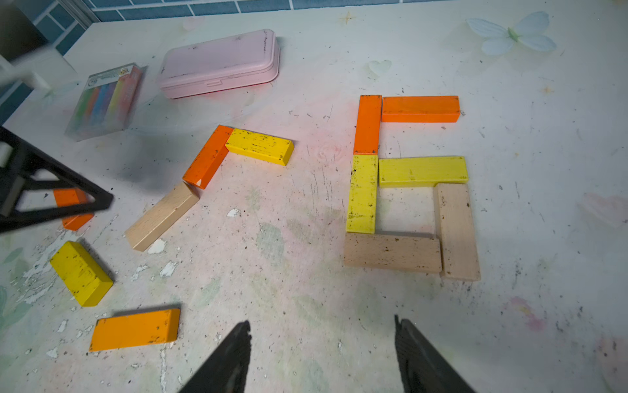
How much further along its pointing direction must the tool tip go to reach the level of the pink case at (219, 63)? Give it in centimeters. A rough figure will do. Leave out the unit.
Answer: 34
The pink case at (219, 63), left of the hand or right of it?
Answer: left
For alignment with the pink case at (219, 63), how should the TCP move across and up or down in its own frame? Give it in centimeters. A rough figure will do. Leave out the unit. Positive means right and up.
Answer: -16, 12
